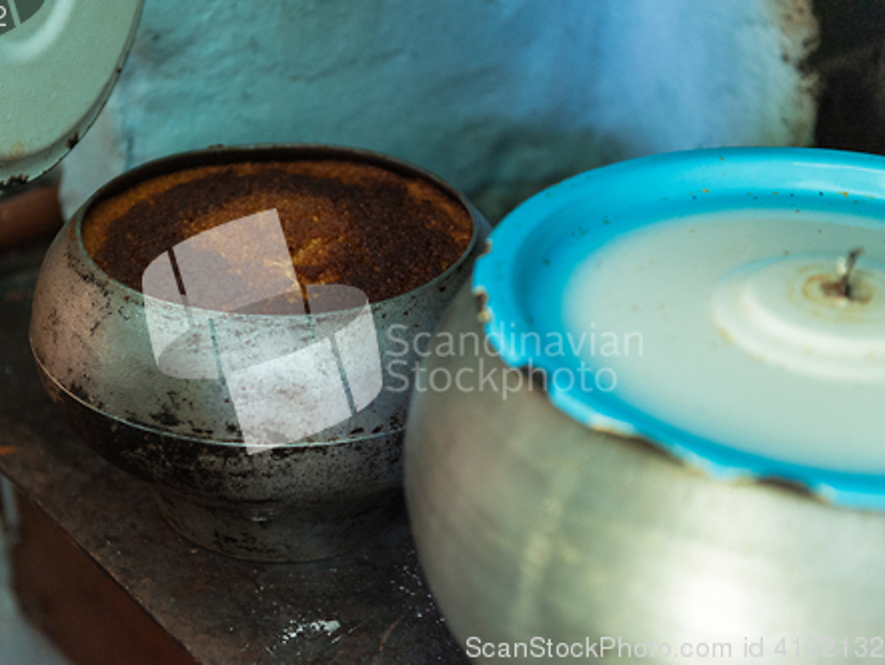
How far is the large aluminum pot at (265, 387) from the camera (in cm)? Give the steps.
Edges: (38, 276), (465, 276)
Actual span ≈ 18.8 cm
Span in pixels = 465 − 38 = 427 px
Focal length ≈ 2340 px
Depth = focal length × actual span / span in pixels = 2340 × 18.8 / 427 = 103.0 cm
